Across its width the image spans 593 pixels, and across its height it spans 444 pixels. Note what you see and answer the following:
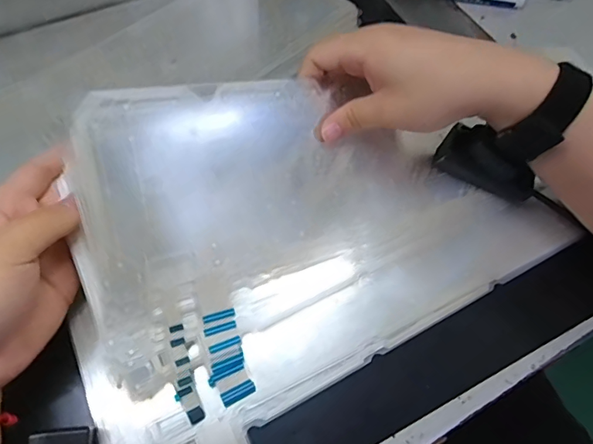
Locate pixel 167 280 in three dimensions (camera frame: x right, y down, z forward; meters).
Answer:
(-0.081, 0.037, 0.277)

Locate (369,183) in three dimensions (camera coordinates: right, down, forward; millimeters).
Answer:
(55, -29, 335)

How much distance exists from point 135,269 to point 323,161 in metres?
0.15

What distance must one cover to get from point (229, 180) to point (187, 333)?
0.337ft

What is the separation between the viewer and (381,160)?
1.125ft

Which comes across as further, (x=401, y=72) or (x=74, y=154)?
(x=401, y=72)

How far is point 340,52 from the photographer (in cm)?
29.2

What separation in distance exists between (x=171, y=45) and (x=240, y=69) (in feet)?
0.22

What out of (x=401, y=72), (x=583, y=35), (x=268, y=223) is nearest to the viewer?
(x=401, y=72)

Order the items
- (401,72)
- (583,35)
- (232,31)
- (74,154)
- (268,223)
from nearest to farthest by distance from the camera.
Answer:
(74,154) → (401,72) → (268,223) → (232,31) → (583,35)

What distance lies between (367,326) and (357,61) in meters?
0.17

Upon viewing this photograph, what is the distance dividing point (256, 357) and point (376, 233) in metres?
0.12

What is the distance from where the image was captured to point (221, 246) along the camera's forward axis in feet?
0.96

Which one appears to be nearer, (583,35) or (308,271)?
(308,271)

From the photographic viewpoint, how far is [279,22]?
407 millimetres

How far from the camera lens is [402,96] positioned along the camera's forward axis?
286mm

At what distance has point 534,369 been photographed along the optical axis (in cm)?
29.2

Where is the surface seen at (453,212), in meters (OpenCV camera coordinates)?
(0.118, -0.007, 0.334)

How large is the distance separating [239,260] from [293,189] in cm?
6.4

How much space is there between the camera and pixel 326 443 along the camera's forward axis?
0.883 ft

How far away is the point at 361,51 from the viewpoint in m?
0.28

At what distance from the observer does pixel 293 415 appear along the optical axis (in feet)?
0.90

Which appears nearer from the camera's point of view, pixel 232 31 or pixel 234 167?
pixel 234 167
